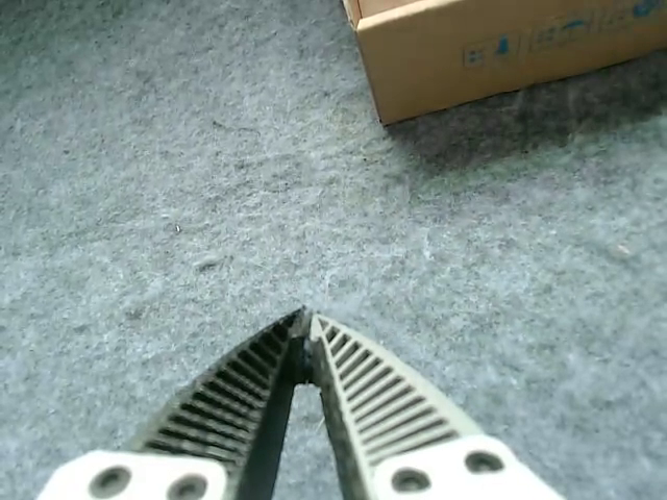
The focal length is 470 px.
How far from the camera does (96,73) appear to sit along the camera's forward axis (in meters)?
0.256

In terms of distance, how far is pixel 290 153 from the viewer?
20.0 centimetres

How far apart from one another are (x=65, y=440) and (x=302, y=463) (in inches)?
3.82

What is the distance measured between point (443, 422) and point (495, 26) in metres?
0.119

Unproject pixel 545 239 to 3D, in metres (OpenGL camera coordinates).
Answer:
(0.071, 0.004, -0.157)

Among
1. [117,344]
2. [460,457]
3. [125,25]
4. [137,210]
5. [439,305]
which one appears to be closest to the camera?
[460,457]

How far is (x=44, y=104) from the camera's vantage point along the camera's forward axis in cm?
25.9

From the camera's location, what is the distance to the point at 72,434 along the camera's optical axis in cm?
18.1

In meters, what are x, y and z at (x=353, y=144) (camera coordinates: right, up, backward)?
(0.008, 0.043, -0.192)

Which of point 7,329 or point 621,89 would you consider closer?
point 621,89

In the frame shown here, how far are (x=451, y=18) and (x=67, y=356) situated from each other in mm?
191

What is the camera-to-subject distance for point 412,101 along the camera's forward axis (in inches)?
6.83

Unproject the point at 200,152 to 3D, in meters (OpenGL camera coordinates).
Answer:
(-0.060, 0.044, -0.214)

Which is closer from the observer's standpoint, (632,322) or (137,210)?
(632,322)

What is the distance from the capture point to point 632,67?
0.170 meters

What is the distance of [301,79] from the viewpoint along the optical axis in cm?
21.3

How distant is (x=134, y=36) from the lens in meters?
0.258

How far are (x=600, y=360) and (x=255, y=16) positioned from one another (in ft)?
0.701

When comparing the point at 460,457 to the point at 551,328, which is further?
the point at 551,328

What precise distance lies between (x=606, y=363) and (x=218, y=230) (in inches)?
5.76

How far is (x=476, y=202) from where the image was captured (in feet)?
0.554

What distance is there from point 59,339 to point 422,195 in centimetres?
16.1

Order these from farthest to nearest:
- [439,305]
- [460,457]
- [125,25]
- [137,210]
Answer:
[125,25] → [137,210] → [439,305] → [460,457]
